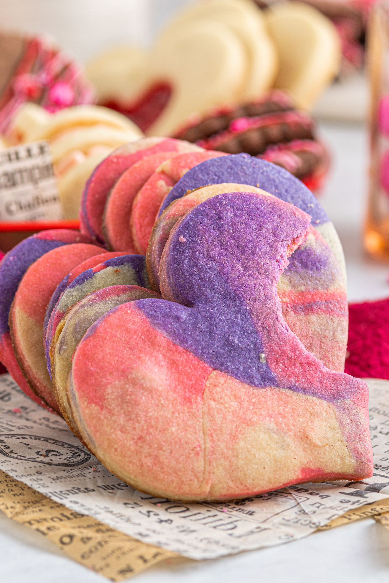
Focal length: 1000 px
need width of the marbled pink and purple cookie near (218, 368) 6.3 centimeters
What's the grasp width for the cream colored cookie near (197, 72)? 6.1 centimeters
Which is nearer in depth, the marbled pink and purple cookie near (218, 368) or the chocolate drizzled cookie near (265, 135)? The marbled pink and purple cookie
